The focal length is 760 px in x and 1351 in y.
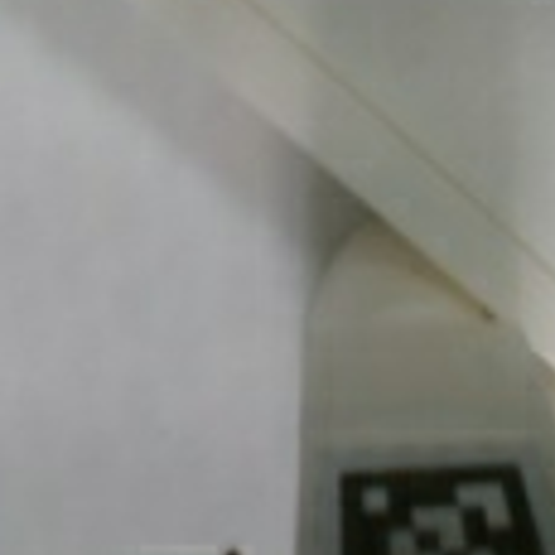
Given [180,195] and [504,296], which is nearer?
[504,296]

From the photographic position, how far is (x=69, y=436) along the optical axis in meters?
0.140

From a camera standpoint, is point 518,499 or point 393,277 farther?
point 393,277

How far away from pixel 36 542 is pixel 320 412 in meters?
0.079

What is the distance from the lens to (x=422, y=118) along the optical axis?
3.89 inches

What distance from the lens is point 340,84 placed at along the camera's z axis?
0.099 metres

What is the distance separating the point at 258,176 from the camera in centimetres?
12.9

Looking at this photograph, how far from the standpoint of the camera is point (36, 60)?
0.422 ft

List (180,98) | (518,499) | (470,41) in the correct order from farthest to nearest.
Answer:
1. (180,98)
2. (470,41)
3. (518,499)

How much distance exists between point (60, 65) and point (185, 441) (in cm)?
4.1

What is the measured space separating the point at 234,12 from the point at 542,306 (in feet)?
0.155

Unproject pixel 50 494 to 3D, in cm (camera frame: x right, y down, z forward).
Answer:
(-3.9, 2.1, 14.2)

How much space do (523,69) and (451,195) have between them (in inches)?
0.52

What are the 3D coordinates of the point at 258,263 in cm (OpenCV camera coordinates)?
(-0.3, -0.1, 13.2)

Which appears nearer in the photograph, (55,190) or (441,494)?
(441,494)

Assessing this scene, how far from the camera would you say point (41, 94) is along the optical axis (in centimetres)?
13.0

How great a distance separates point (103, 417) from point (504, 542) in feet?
0.286

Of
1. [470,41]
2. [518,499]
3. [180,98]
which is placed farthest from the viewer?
[180,98]

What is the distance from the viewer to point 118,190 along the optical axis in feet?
0.431

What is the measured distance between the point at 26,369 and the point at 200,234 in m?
0.033

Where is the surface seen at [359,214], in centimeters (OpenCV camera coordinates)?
(1.4, -0.6, 12.9)

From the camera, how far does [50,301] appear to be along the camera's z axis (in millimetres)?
136

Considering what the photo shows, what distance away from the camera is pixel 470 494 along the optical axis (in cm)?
7.2
